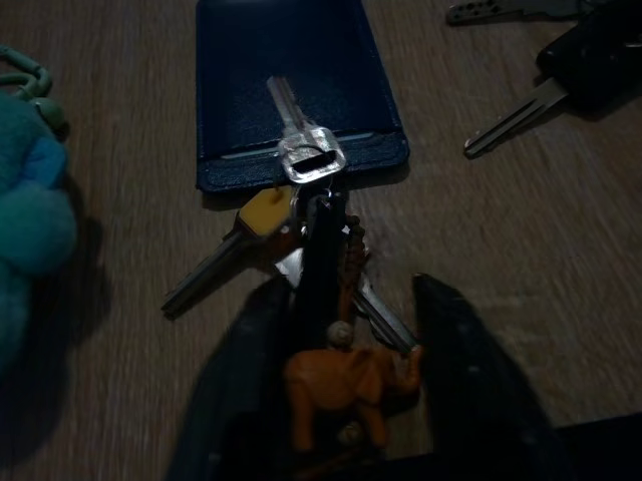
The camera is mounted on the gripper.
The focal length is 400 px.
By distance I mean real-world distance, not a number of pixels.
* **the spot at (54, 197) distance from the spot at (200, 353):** 5.7 cm.
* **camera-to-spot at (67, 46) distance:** 16.8 cm.
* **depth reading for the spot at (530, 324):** 11.0 cm.
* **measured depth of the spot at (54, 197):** 10.5 cm.
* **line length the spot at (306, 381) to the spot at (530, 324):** 6.6 cm.
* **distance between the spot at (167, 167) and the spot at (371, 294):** 8.3 cm.
